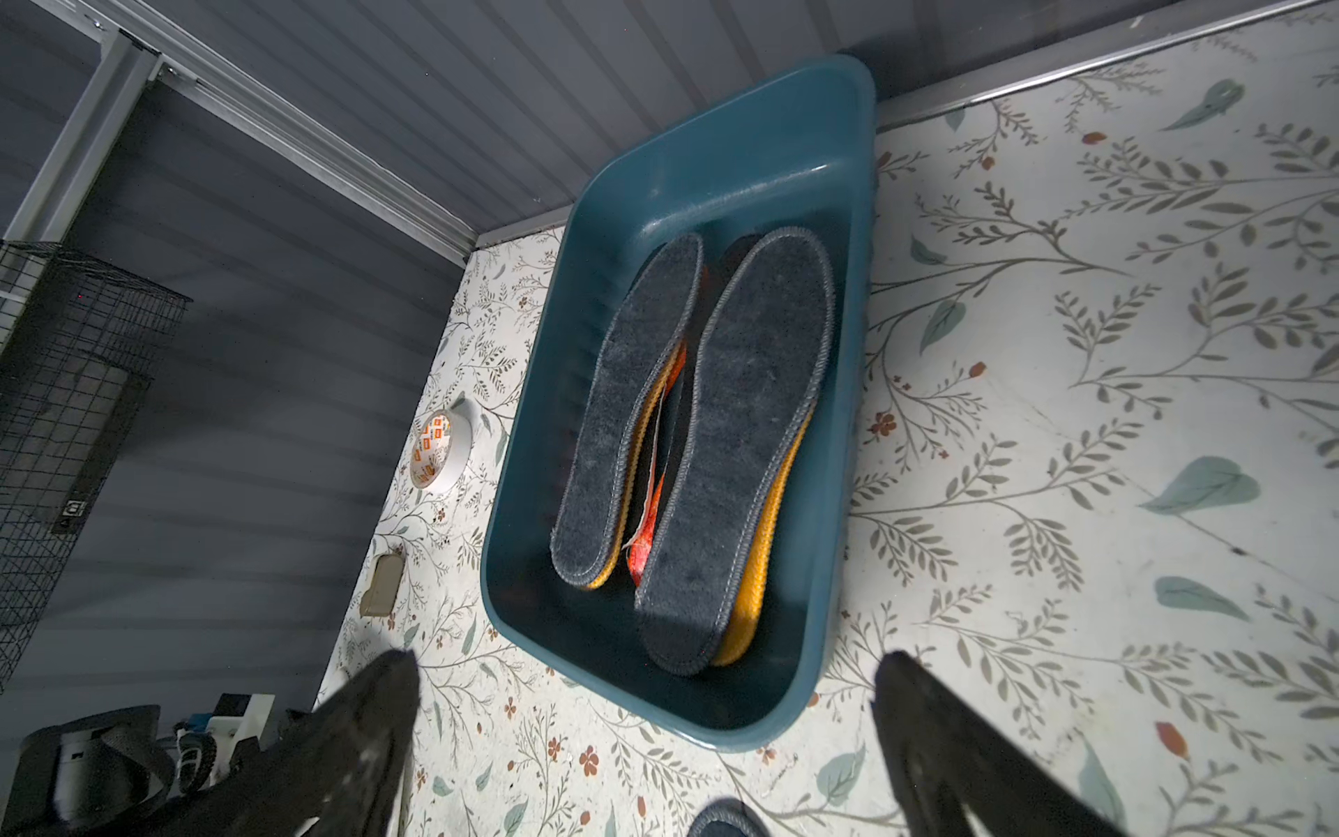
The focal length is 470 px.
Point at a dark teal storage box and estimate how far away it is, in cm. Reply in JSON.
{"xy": [769, 161], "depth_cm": 33.5}
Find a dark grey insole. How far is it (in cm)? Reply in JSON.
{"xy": [769, 329], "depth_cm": 28.5}
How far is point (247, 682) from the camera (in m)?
0.609
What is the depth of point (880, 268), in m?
0.291
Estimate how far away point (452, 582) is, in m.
0.482
